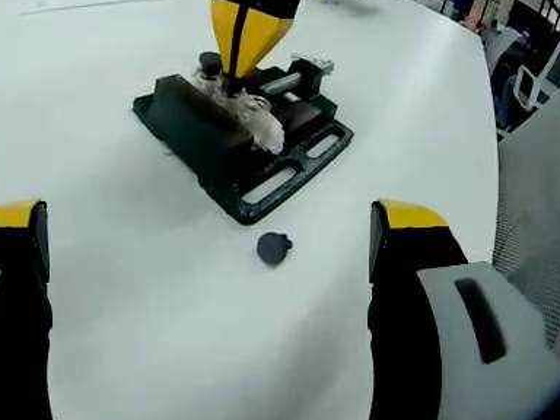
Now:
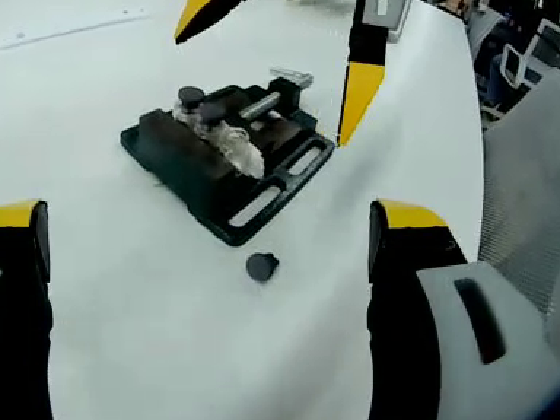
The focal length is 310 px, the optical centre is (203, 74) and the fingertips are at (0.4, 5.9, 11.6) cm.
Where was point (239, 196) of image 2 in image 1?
[254, 172]
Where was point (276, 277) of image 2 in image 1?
[289, 260]
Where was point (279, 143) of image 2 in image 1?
[297, 123]
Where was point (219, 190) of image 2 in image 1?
[234, 162]
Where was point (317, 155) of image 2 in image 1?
[335, 141]
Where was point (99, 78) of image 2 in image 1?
[116, 48]
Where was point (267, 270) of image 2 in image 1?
[280, 251]
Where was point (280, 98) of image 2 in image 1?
[301, 79]
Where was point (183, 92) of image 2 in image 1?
[203, 57]
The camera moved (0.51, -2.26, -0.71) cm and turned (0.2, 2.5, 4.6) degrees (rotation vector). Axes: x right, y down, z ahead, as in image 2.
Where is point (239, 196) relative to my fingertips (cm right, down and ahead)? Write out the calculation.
In image 1: (254, 172)
Lens distortion: too large to triangulate
Depth by eye ≈ 20.5 cm
Right of the camera ≈ 2.6 cm
Down from the camera ≈ 8.6 cm
From the fingertips = (right, down, depth) - fingertips = (2.6, 8.6, 20.5) - (0.4, 5.9, 11.6) = (2.2, 2.7, 8.9) cm
Between the fingers? no
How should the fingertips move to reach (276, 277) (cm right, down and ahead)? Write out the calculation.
In image 1: (289, 260)
Lens distortion: too large to triangulate
Depth by eye ≈ 15.8 cm
Right of the camera ≈ 4.5 cm
Down from the camera ≈ 12.7 cm
From the fingertips = (right, down, depth) - fingertips = (4.5, 12.7, 15.8) - (0.4, 5.9, 11.6) = (4.1, 6.8, 4.2) cm
Between the fingers? no
